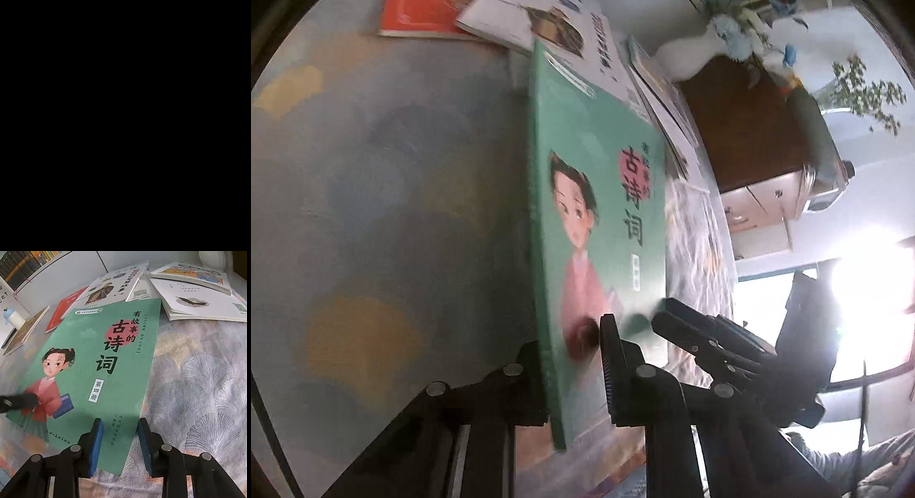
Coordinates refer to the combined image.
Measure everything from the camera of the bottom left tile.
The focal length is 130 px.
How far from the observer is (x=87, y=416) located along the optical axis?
124 mm

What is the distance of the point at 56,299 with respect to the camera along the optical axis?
19.19 inches

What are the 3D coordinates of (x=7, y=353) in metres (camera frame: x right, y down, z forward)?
(-0.455, -0.098, 0.382)

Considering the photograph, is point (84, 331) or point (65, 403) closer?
point (65, 403)

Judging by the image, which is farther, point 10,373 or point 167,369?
point 10,373

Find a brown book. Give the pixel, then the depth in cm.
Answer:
(28, 332), 35.6 cm

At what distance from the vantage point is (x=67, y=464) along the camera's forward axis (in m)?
0.055

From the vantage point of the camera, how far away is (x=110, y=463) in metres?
0.109

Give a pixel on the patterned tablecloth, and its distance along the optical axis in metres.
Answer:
[215, 375], 0.117 metres

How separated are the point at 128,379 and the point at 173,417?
6.0 centimetres

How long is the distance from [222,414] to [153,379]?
81 millimetres

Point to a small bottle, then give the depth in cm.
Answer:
(15,317), 46.5 cm

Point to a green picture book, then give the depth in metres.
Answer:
[95, 364], 0.149 metres

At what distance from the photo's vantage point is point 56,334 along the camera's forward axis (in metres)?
0.187

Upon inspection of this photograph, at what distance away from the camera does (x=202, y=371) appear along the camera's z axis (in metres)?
0.125

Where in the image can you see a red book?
(65, 310)

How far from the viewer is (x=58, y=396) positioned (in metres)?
0.136

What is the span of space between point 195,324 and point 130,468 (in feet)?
0.624

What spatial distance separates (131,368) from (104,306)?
142 millimetres

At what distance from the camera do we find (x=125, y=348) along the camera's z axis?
15.9 cm

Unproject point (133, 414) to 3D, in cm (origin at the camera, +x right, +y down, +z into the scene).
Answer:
(1.0, 3.8, 12.5)
